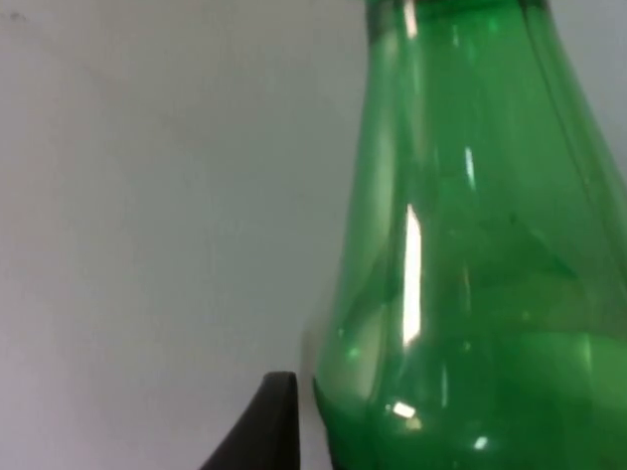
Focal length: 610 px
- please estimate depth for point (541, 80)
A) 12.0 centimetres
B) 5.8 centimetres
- A) 12.0 centimetres
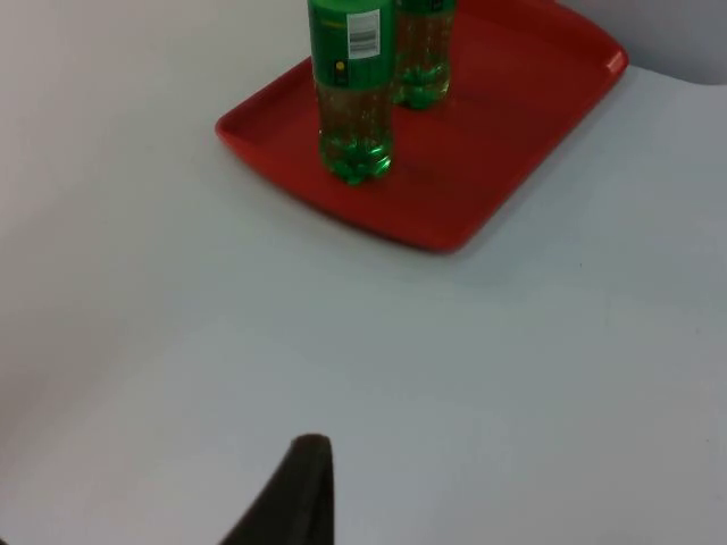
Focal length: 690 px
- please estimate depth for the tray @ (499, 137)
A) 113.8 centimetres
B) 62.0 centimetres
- B) 62.0 centimetres
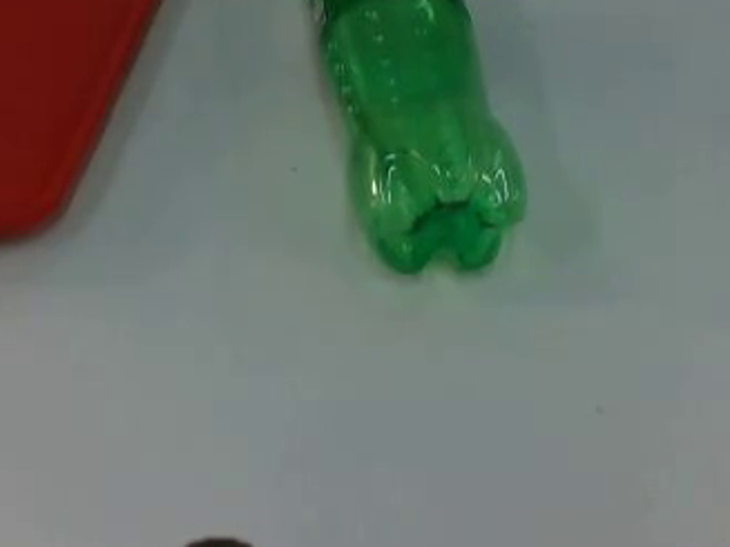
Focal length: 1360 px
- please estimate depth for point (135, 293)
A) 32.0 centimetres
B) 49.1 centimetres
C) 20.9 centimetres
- B) 49.1 centimetres
